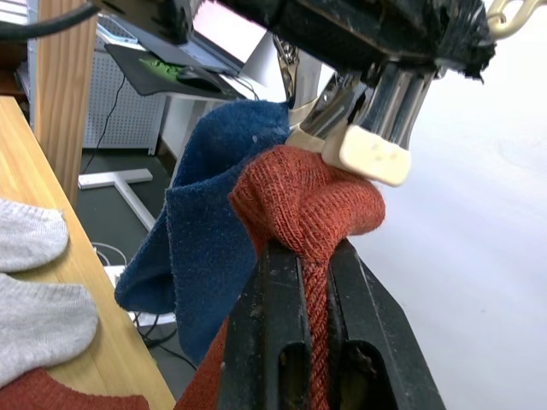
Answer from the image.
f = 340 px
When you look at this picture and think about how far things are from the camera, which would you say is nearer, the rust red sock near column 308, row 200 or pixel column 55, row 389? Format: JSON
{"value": "rust red sock near column 308, row 200"}
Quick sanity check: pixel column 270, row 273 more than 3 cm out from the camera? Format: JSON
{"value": true}
